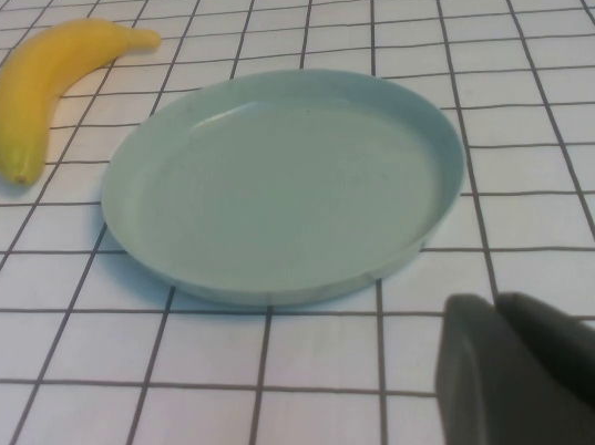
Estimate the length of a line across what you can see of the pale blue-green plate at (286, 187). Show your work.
True size ≈ 18.6 cm
Edge pixels: (104, 213), (463, 162)
Size in pixels = √((463 − 104)² + (213 − 162)²) = 363 px
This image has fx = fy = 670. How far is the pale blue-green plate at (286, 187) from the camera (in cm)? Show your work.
Distance = focal length × true size / size in pixels = 670 × 18.6 / 363 = 34.3 cm
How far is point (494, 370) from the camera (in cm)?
8.9
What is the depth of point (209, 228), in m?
0.351
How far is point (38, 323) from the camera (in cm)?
31.9
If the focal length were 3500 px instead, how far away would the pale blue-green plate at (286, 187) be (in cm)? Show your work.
Distance = focal length × true size / size in pixels = 3500 × 18.6 / 363 = 179.3 cm
